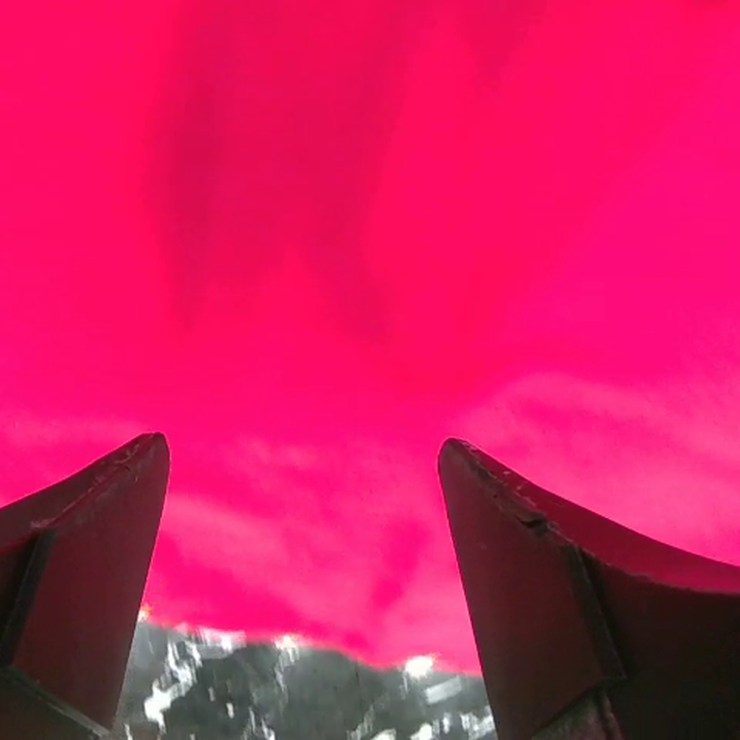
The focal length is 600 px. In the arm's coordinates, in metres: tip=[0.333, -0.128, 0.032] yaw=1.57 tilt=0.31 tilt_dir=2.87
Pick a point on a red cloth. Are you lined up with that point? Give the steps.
Red cloth: at (324, 238)
Going straight down, the gripper lands at: (297, 406)
Offset right in the picture ≈ 0.006 m
Offset up in the picture ≈ 0.049 m
Picture right, in the arm's axes = (cos(yaw), sin(yaw)) = (cos(1.57), sin(1.57)) = (0.001, 1.000)
Picture up, in the arm's axes = (-sin(yaw), cos(yaw)) = (-1.000, 0.001)
Move = offset right × picture right + offset up × picture up = 0.006 × (0.001, 1.000) + 0.049 × (-1.000, 0.001) = (-0.049, 0.006) m
Target = tip + move = (0.333, -0.128) + (-0.049, 0.006) = (0.284, -0.122) m
Length of the move = √((-0.049)² + 0.006²) = 0.049 m
Lined up (within 0.02 m)? 0.049 ≥ 0.02, so no
